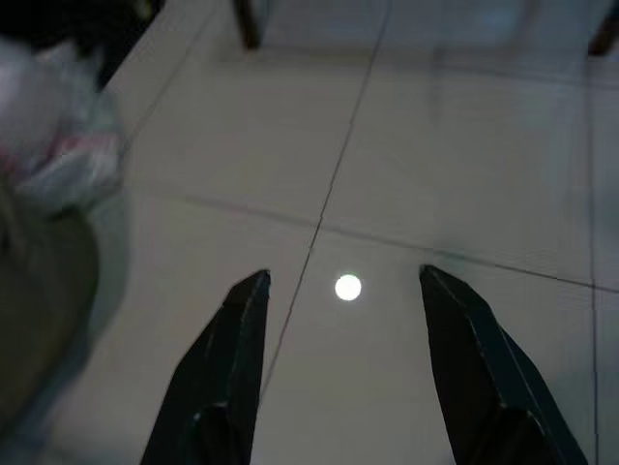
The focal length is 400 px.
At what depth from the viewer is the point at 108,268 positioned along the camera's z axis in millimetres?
850

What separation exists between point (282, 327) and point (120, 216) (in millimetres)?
462

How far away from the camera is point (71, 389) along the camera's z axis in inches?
32.13

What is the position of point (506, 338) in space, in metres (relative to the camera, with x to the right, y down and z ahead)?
(0.038, 0.021, 0.076)

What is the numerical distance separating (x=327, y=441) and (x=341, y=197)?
47.4cm

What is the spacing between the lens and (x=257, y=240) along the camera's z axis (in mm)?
835

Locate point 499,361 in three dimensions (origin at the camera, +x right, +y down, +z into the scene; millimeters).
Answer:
(34, 24, 72)

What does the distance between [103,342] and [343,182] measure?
24.01 inches

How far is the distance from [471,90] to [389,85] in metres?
0.199

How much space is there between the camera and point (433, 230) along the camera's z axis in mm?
809

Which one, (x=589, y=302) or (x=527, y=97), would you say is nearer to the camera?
(x=589, y=302)

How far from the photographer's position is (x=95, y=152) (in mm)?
895

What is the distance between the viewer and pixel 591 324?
0.685 metres

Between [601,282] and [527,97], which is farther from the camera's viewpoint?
[527,97]

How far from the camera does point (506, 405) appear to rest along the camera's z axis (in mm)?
65

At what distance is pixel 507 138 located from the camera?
0.888 m

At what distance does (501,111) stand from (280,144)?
20.75 inches

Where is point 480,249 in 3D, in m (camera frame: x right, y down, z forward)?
(0.336, 0.035, 0.783)

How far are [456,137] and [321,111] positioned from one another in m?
0.326

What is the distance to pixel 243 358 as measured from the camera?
77mm
